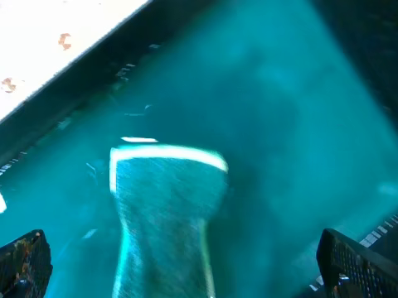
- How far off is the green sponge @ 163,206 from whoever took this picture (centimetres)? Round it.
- 15 centimetres
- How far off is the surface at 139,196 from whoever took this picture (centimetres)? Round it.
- 15 centimetres
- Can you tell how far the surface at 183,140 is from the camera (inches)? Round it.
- 6 inches
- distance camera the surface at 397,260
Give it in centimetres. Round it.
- 15 centimetres
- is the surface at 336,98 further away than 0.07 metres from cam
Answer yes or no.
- yes
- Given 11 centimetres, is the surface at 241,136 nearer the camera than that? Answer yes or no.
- no
